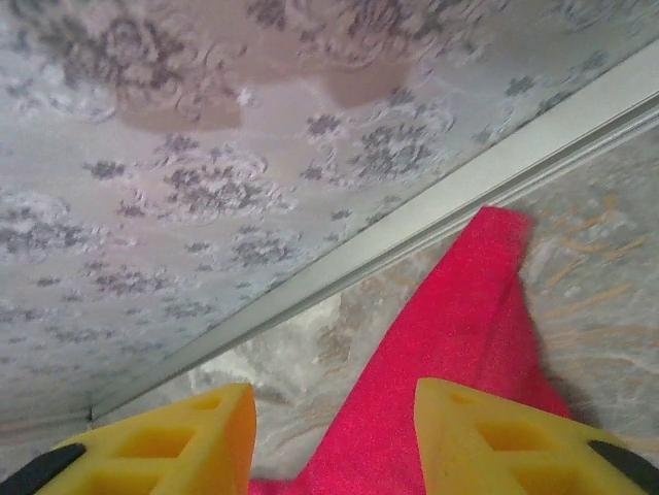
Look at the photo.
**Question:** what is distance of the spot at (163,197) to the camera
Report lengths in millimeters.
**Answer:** 181 millimeters

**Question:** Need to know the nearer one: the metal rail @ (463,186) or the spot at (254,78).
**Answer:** the spot at (254,78)

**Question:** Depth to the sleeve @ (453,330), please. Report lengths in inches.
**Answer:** 7.6 inches

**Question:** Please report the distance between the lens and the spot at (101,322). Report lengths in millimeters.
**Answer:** 311 millimeters

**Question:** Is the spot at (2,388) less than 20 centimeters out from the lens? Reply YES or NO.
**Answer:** NO

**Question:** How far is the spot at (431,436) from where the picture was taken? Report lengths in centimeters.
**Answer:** 8.0 centimeters

